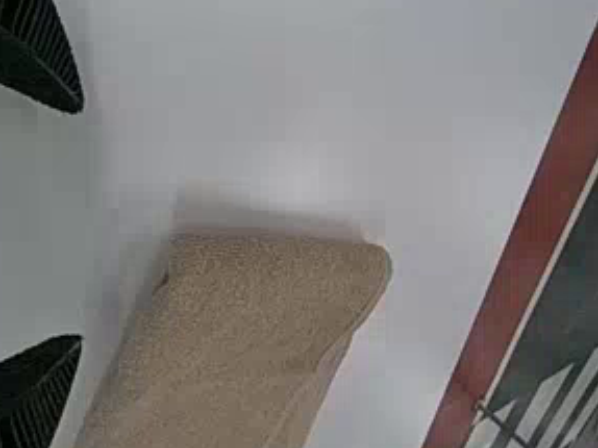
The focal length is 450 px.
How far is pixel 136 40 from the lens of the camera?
0.190m

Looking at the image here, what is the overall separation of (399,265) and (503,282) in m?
2.476

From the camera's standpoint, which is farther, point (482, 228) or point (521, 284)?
point (521, 284)

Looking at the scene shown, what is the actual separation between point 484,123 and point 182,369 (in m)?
0.289

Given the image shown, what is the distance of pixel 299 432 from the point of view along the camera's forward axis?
40.2 centimetres

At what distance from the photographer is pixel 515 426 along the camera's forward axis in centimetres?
404.3

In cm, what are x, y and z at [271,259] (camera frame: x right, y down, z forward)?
(-1.8, 2.2, 28.2)

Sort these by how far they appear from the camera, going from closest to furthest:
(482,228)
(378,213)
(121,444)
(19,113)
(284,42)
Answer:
(19,113) → (284,42) → (121,444) → (378,213) → (482,228)

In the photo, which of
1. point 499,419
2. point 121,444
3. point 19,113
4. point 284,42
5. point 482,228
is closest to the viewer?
point 19,113

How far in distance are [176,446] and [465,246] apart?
1.000ft

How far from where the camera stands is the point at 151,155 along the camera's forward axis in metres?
0.218

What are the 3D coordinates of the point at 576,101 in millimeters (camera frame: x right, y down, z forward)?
(1265, -566, 2171)

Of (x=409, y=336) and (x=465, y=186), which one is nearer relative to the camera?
(x=465, y=186)

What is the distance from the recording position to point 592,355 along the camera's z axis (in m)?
4.451

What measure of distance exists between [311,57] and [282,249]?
0.380 feet

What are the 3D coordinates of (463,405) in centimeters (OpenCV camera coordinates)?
(111.6, 124.1, 317.8)

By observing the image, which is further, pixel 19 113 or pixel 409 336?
pixel 409 336

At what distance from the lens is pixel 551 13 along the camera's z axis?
34.4 centimetres

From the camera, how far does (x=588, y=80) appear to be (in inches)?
84.47

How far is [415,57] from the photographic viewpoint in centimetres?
28.9

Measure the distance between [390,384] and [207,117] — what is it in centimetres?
37.2

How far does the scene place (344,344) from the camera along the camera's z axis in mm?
361

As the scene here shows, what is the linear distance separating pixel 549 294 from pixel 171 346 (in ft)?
10.834
